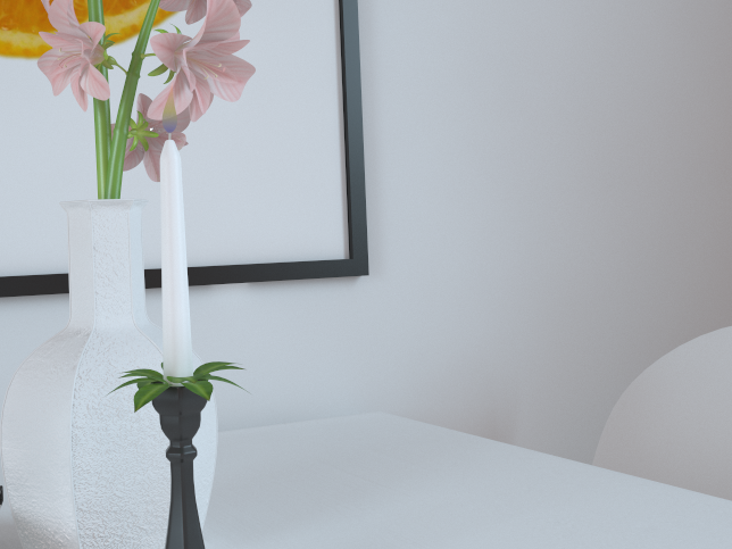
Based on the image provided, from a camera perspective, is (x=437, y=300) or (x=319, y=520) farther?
(x=437, y=300)

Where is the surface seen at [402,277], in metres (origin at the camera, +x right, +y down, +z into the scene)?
(0.05, 0.00, 1.27)

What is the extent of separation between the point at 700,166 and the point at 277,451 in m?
0.86

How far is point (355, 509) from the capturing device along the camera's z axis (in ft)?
2.57

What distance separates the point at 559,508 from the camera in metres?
0.78

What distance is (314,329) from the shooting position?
120cm

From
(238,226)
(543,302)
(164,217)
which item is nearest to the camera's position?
(164,217)

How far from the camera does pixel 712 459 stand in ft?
3.87

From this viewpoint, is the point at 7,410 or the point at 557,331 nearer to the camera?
the point at 7,410

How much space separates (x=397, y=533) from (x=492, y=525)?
7 centimetres

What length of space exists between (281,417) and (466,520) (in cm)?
46

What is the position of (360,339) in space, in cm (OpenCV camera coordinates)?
(-1, 8, 124)

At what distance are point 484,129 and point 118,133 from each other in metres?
0.75

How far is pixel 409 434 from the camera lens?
107 cm

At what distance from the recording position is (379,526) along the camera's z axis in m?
0.74

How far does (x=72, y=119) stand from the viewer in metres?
1.04

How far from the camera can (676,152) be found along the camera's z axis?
151 cm

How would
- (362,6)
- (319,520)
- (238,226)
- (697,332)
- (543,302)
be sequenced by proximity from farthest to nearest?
(697,332) → (543,302) → (362,6) → (238,226) → (319,520)

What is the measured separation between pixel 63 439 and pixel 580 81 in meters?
1.01

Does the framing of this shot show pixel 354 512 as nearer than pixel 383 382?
Yes

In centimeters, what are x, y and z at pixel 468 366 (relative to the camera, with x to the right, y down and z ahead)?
(13, 12, 132)

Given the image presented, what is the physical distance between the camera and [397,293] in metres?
1.26

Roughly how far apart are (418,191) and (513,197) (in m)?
0.15
